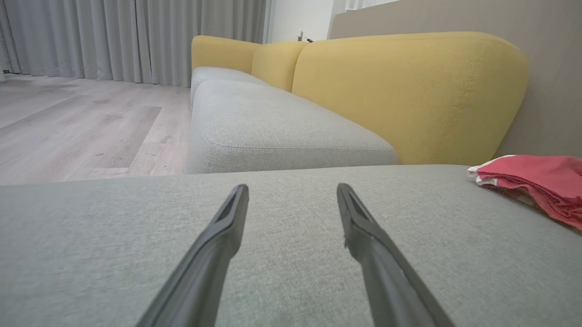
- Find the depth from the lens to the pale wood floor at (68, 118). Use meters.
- approx. 1.336 m
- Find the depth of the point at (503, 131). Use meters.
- approx. 0.647 m
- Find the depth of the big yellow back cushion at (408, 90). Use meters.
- approx. 0.663 m
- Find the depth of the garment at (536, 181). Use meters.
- approx. 0.291 m
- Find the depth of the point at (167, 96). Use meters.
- approx. 2.301 m
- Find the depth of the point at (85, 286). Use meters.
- approx. 0.108 m
